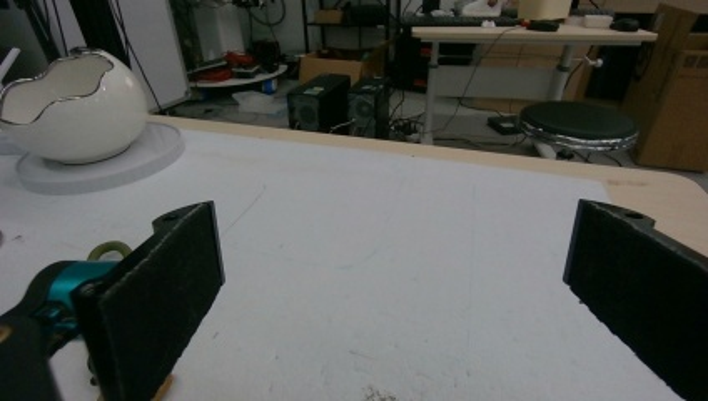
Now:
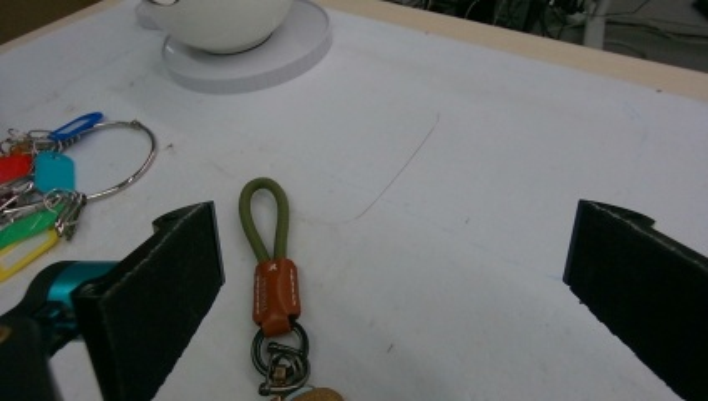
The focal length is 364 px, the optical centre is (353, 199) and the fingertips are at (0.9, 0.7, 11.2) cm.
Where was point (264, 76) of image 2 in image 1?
[120, 175]
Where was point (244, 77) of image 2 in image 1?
[100, 177]
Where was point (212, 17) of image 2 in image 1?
[69, 132]
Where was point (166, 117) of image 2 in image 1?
[15, 217]
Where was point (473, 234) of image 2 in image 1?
[286, 253]
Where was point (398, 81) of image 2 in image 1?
[236, 169]
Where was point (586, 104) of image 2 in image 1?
[367, 167]
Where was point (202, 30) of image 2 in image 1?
[60, 144]
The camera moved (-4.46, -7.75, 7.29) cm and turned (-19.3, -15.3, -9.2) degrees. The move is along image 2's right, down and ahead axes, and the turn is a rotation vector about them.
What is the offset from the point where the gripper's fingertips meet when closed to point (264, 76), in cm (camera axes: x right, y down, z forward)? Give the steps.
Match in image 1: (120, 175)
Lens distortion: small
With the camera's turn undone = (120, 175) rotated by (19.3, 15.3, 9.2) degrees = (241, 26)
Parallax in y = 26 − 76 = -50 px
Pixels from centre = 26 − 199 = -173 px
Depth = (focal length × move down − pixels from centre × move ahead) / parallax = (364 × (-7.75) − (-173) × 7.29) / (-50) = (-2821 − (-1261.17)) / (-50) = -1559.83 / (-50) = 31.2 cm
Right of the camera ≈ -7.7 cm
Down from the camera ≈ -10.7 cm
From the fingertips = (right, down, depth) − fingertips = (-7.7, -10.7, 31.2) − (0.9, 0.7, 11.2) = (-8.6, -11.4, 20.0) cm
Between the fingers? no
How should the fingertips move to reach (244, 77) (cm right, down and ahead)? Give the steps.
Match in image 1: (100, 177)
Lens distortion: small
With the camera's turn undone = (100, 177) rotated by (19.3, 15.3, 9.2) degrees = (224, 26)
Parallax in y = 26 − 77 = -51 px
Pixels from centre = 26 − 199 = -173 px
Depth = (focal length × move down − pixels from centre × move ahead) / parallax = (364 × (-7.75) − (-173) × 7.29) / (-51) = (-2821 − (-1261.17)) / (-51) = -1559.83 / (-51) = 30.6 cm
Right of the camera = (x − centre x) × depth / focal length = (244 − 353) × 30.6 / 364 = -9.2 cm
Down from the camera = (y − centre y) × depth / focal length = (77 − 199) × 30.6 / 364 = -10.3 cm
From the fingertips = (right, down, depth) − fingertips = (-9.2, -10.3, 30.6) − (0.9, 0.7, 11.2) = (-10.1, -11.0, 19.4) cm
Between the fingers? no
